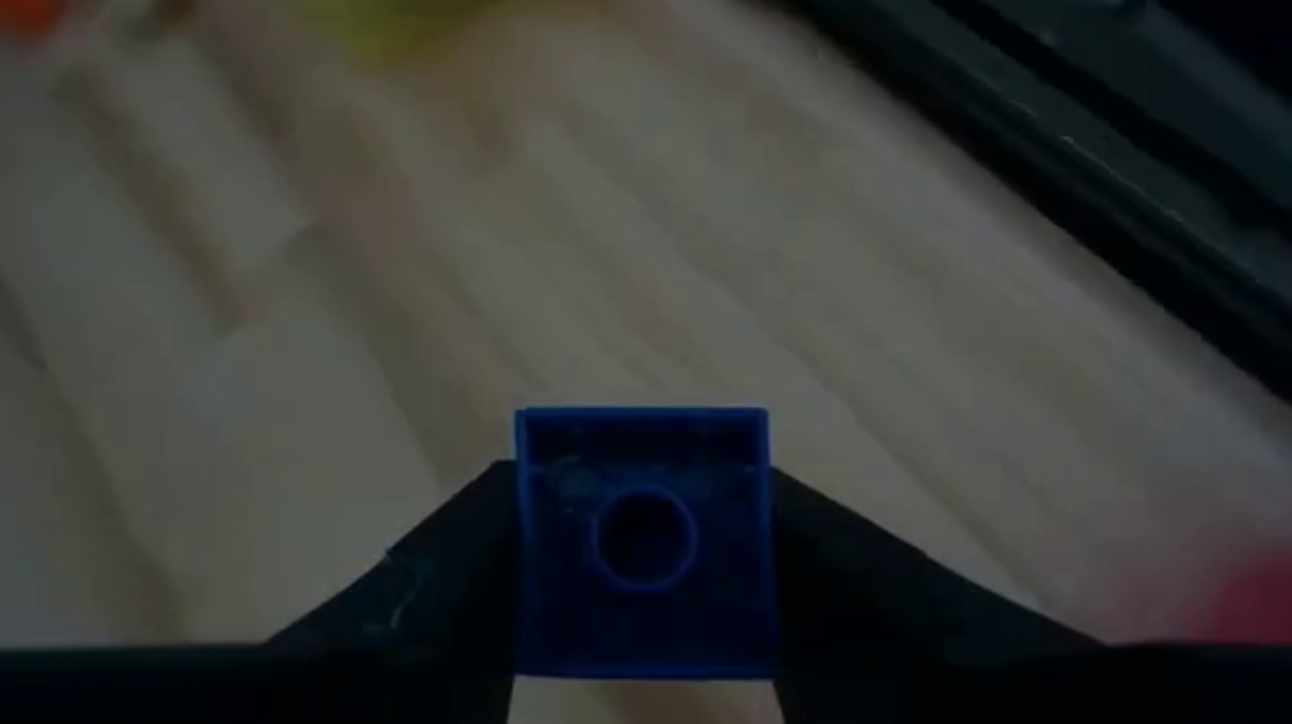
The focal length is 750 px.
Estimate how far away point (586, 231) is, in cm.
33.3
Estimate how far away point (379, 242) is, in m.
0.34
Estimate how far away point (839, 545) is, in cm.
7.9
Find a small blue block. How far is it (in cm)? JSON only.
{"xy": [646, 604], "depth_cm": 8.8}
